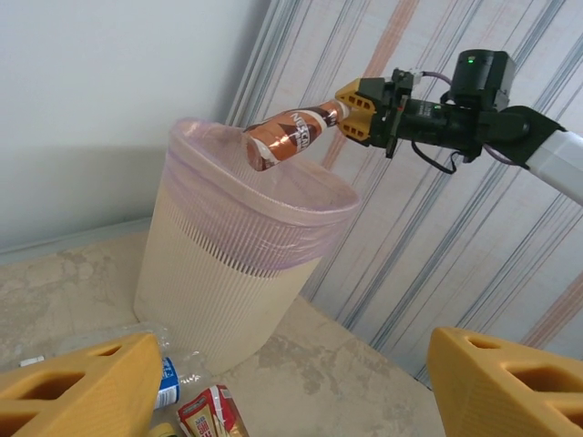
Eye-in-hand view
[request] What's the distance to the surface at [128, 101] from the camera position? Roughly is fine.
[reply] 0.68 metres
[request] What's the distance to the surface at [321, 22] from the camera position? Roughly is fine.
[reply] 0.75 metres
[request] What's the distance to the surface at [230, 336] from the camera position? Roughly is fine.
[reply] 0.48 metres
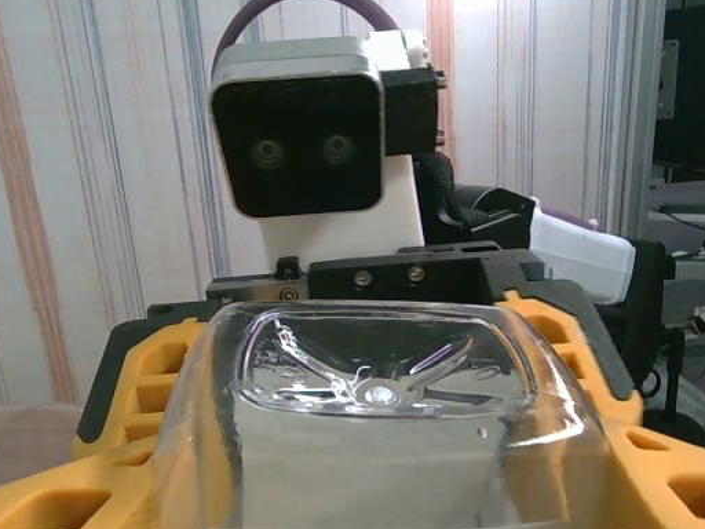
[request] What's the distance to the surface at [402, 316] from the camera position? Roughly is fine.
[reply] 0.10 metres
[request] What's the distance to the surface at [7, 24] from the camera position? Roughly is fine.
[reply] 0.61 metres
[request] What's the distance to the surface at [7, 502] from the camera position? Roughly is fine.
[reply] 0.07 metres
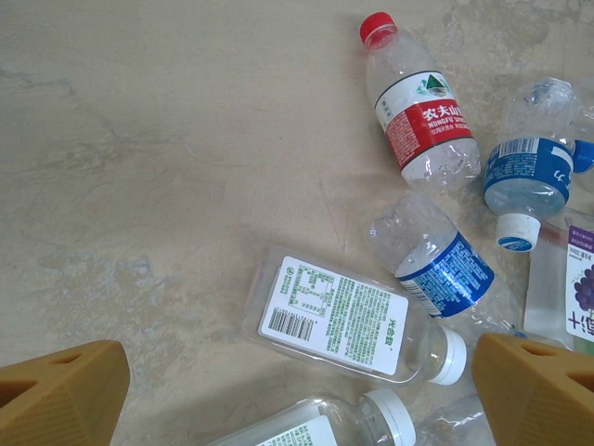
[request] What's the distance to the surface at [362, 425] from the camera position? Roughly is fine.
[reply] 0.25 metres
[request] What's the distance to the surface at [160, 292] from the camera position? Roughly is fine.
[reply] 0.26 metres
[request] What's the distance to the surface at [220, 219] from the camera position? Roughly is fine.
[reply] 0.28 metres
